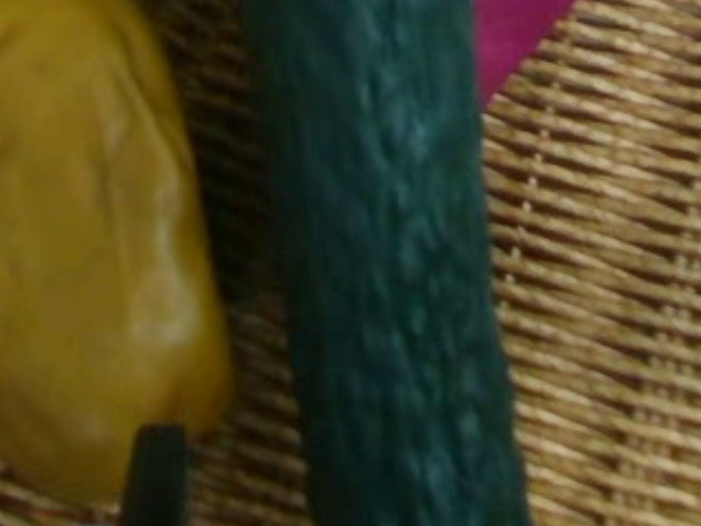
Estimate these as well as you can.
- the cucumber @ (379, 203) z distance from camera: 19.5 cm
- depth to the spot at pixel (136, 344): 21.8 cm
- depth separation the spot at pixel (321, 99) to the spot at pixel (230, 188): 7.4 cm
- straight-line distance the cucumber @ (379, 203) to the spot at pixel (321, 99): 1.7 cm
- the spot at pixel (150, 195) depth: 22.0 cm
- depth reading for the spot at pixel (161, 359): 21.9 cm
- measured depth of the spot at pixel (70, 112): 22.0 cm
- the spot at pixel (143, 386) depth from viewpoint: 21.9 cm
